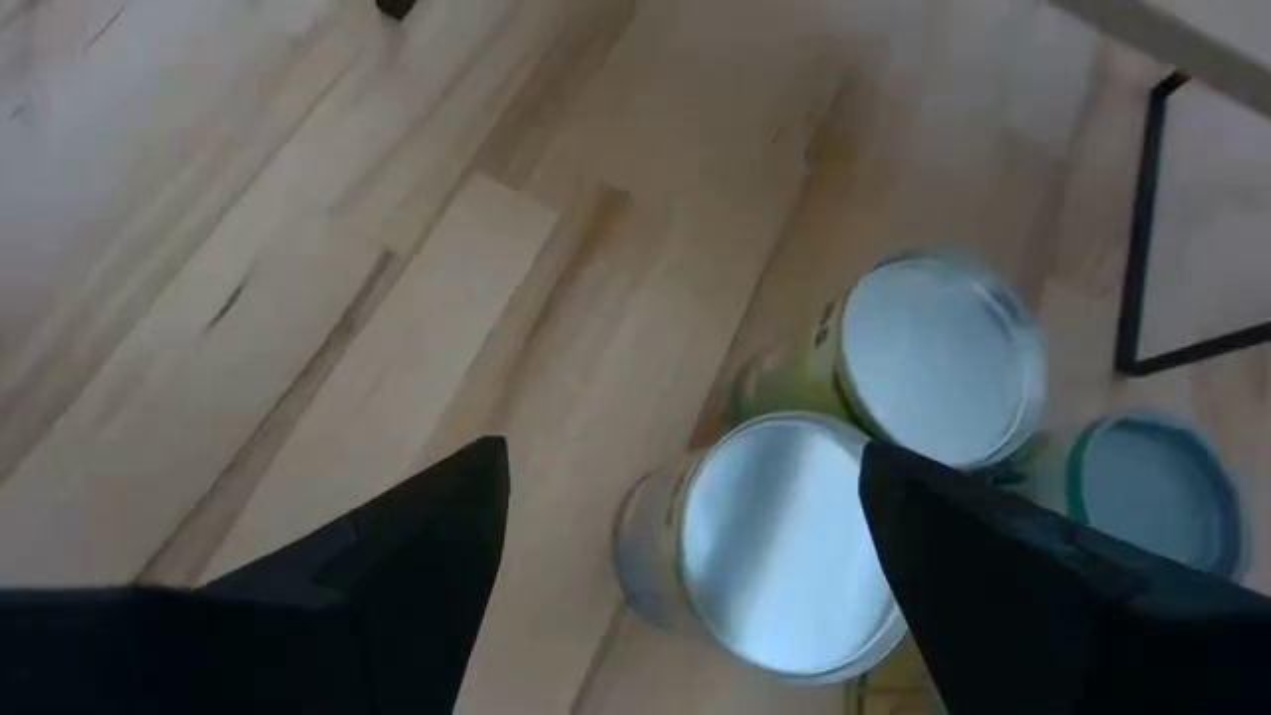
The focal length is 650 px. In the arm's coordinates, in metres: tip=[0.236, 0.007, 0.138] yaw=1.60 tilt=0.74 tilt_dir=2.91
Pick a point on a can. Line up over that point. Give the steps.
Can: pixel (747, 567)
Going straight down, the gripper lands at: (581, 548)
Error right in the picture ≈ 0.030 m
Error up in the picture ≈ -0.012 m
Picture right, in the arm's axes = (cos(yaw), sin(yaw)) = (cos(1.60), sin(1.60)) = (-0.029, 1.000)
Picture up, in the arm's axes = (-sin(yaw), cos(yaw)) = (-1.000, -0.029)
Move = error right × picture right + error up × picture up = 0.030 × (-0.029, 1.000) + (-0.012) × (-1.000, -0.029) = (0.011, 0.030) m
Target = tip + move = (0.236, 0.007) + (0.011, 0.030) = (0.247, 0.037) m
Distance to move = √(0.011² + 0.030²) = 0.032 m
Lined up before the move (within 0.02 m)? 0.032 ≥ 0.02, so no
